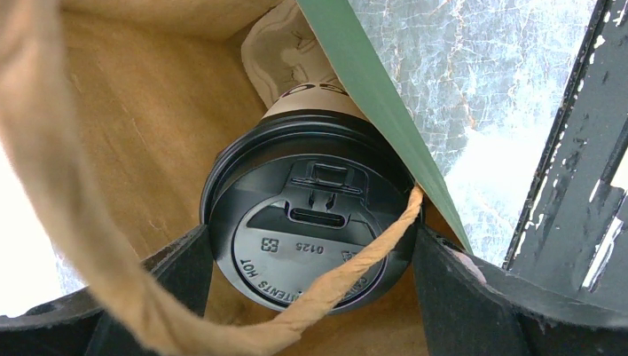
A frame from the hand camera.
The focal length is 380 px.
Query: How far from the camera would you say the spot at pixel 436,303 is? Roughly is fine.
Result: 11 cm
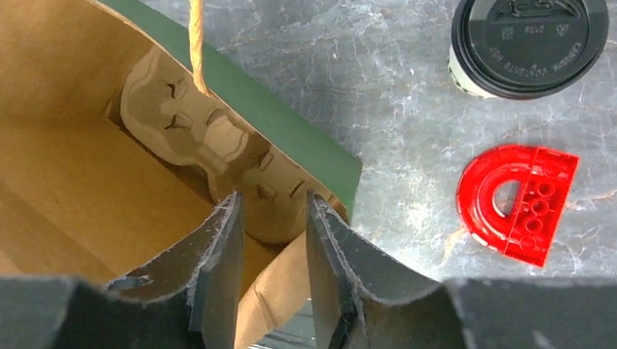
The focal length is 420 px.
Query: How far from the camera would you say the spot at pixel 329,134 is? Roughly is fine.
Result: 41 cm
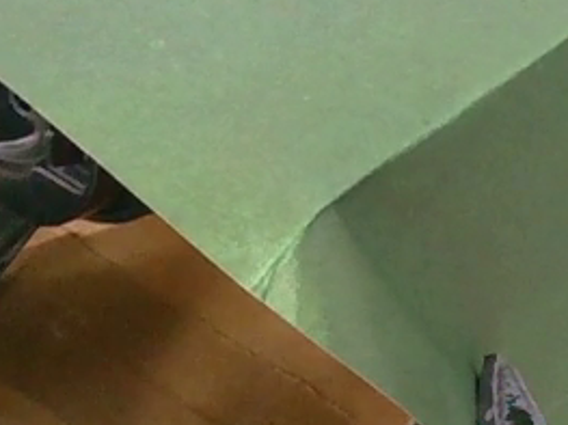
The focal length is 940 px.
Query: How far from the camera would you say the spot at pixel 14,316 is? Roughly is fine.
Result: 23 cm
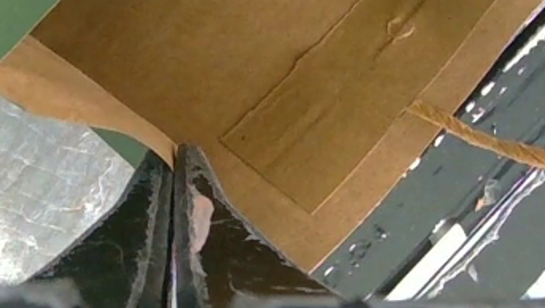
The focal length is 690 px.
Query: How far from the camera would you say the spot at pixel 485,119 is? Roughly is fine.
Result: 44 cm
